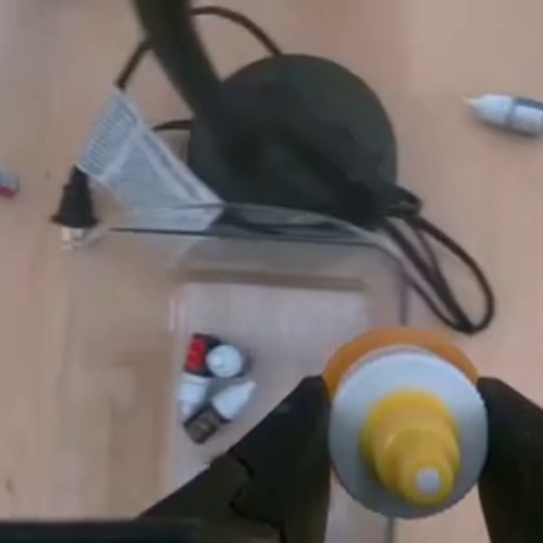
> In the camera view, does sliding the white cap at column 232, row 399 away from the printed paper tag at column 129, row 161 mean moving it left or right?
Right.
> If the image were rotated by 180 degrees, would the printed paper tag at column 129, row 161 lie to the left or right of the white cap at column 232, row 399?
Right.
